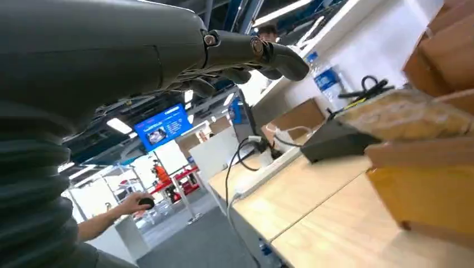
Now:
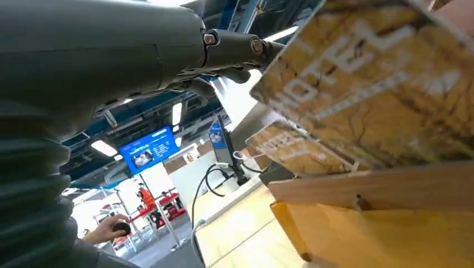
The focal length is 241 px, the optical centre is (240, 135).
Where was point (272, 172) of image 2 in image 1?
[317, 144]
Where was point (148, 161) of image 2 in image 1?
[162, 138]
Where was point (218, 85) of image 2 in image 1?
hidden
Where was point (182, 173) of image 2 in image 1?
[201, 149]
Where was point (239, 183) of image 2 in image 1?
[273, 157]
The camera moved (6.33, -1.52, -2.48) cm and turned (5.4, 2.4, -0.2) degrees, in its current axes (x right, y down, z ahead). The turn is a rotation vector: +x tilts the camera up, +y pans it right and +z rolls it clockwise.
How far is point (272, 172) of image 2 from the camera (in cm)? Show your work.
In image 1: (317, 144)
Lens distortion: small
With the camera's turn undone = (317, 144) rotated by (-5.4, -2.4, 0.2) degrees = (307, 167)
Disparity in x = 307 − 272 = 35 px
Pixels from centre = 307 − 240 = 67 px
Depth = (focal length × move right − pixels from centre × move ahead) ÷ disparity = (241 × 6.33 − 67 × (-2.48)) ÷ 35 = (1525.53 − (-166.16)) ÷ 35 = 1691.69 ÷ 35 = 48.3 cm
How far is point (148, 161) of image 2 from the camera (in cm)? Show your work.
In image 1: (162, 138)
Lens distortion: small
With the camera's turn undone = (162, 138) rotated by (-5.4, -2.4, 0.2) degrees = (150, 161)
Disparity in x = 150 − 148 = 2 px, too small to triangulate
Depth ≈ 595.9 cm
